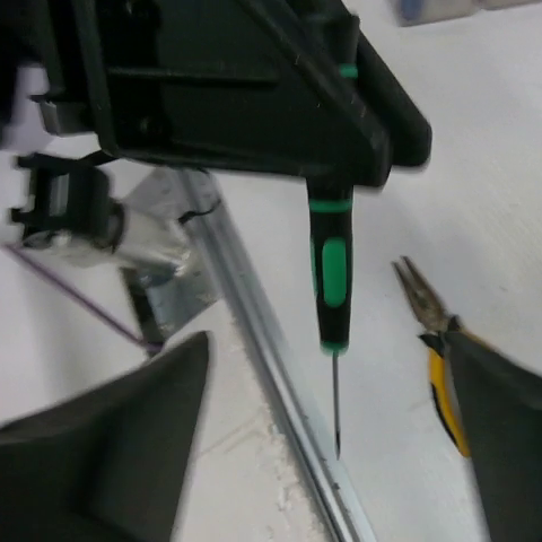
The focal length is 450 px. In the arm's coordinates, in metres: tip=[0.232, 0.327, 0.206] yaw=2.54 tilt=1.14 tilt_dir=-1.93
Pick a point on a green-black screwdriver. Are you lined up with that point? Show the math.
Green-black screwdriver: pixel (330, 271)
Going straight down, the gripper lands at: (458, 364)
Error right in the image ≈ 0.013 m (as if seen from straight overhead; perspective puts the point's pixel left of the landing spot)
Error up in the image ≈ 0.018 m
Image right, in the arm's axes = (cos(yaw), sin(yaw)) = (cos(2.54), sin(2.54)) = (-0.824, 0.566)
Image up, in the arm's axes = (-sin(yaw), cos(yaw)) = (-0.566, -0.824)
Move = error right × image right + error up × image up = 0.013 × (-0.824, 0.566) + 0.018 × (-0.566, -0.824) = (-0.021, -0.007) m
New position = tip + move = (0.232, 0.327) + (-0.021, -0.007) = (0.211, 0.320) m
Length of the move = √((-0.021)² + (-0.007)²) = 0.022 m
Lined up (within 0.02 m)? 0.022 ≥ 0.02, so no
